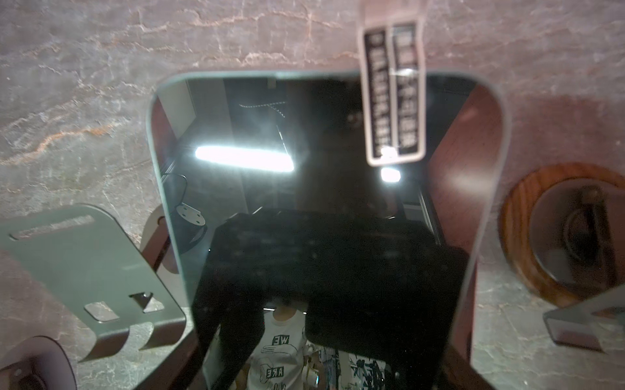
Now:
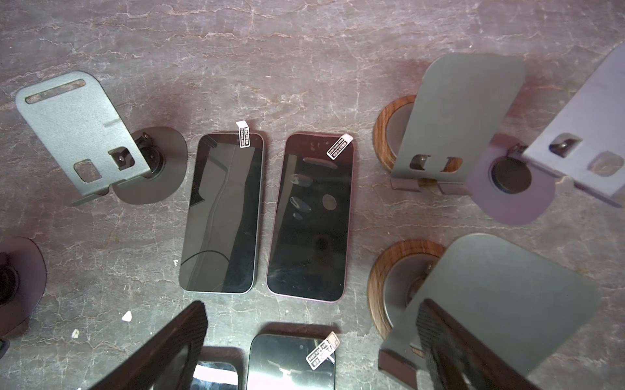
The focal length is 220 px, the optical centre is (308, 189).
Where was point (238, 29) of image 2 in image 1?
[290, 47]
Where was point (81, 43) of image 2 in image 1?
[88, 71]
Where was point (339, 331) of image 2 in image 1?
out of view
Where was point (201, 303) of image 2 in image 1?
moved
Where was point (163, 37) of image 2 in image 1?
[189, 61]
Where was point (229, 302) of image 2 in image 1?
out of view
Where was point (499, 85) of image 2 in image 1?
out of view
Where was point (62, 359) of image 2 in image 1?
out of view
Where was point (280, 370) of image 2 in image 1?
out of view
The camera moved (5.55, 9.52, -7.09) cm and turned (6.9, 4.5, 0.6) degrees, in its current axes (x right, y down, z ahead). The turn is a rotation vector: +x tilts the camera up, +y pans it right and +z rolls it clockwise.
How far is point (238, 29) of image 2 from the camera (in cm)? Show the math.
Same point in image 1: (290, 47)
Lens distortion: small, but non-square pixels can throw off triangulation
Depth by eye: about 27.8 cm
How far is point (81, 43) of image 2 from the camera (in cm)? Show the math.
Same point in image 1: (88, 71)
Lens distortion: small, but non-square pixels can throw off triangulation
Depth by eye: about 28.4 cm
